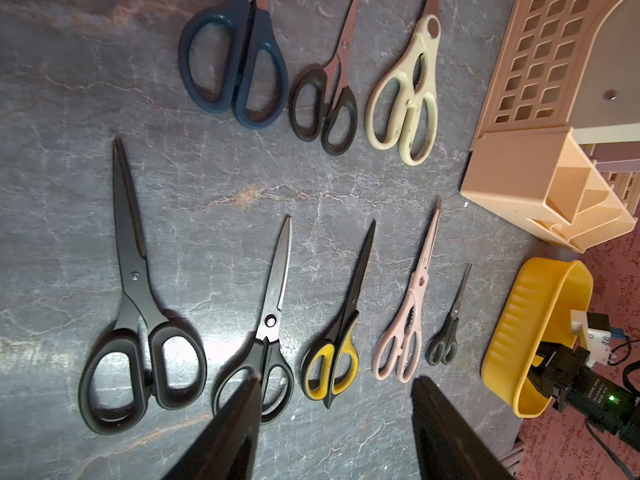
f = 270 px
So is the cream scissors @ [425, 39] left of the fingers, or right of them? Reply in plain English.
Looks like right.

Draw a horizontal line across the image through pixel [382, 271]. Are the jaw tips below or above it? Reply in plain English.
The jaw tips appear below pixel [382, 271] in the image.

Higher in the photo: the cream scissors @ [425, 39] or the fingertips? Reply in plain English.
The cream scissors @ [425, 39] is higher in the photo.

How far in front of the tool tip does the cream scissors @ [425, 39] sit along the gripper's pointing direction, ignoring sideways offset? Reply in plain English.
Around 22.9 centimeters to go.

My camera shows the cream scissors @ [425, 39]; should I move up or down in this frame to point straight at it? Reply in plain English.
Should be up.

